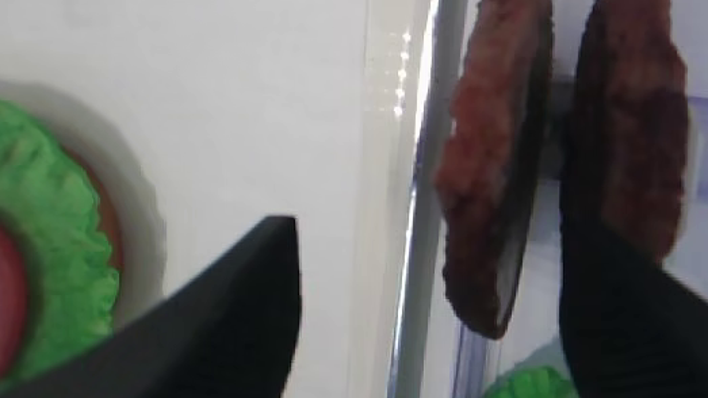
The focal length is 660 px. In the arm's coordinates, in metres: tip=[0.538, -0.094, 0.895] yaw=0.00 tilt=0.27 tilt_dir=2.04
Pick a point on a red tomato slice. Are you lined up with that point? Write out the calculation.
Red tomato slice: at (11, 286)
Spot straight below the gripper: (437, 235)
Error right in the picture ≈ -0.151 m
Error up in the picture ≈ -0.045 m
Picture right, in the arm's axes = (cos(yaw), sin(yaw)) = (cos(0.00), sin(0.00)) = (1.000, 0.000)
Picture up, in the arm's axes = (-sin(yaw), cos(yaw)) = (0.000, 1.000)
Move = error right × picture right + error up × picture up = -0.151 × (1.000, 0.000) + (-0.045) × (0.000, 1.000) = (-0.151, -0.045) m
New position = tip + move = (0.538, -0.094) + (-0.151, -0.045) = (0.387, -0.139) m
Length of the move = √((-0.151)² + (-0.045)²) = 0.158 m
Lined up (within 0.02 m)? 0.158 ≥ 0.02, so no
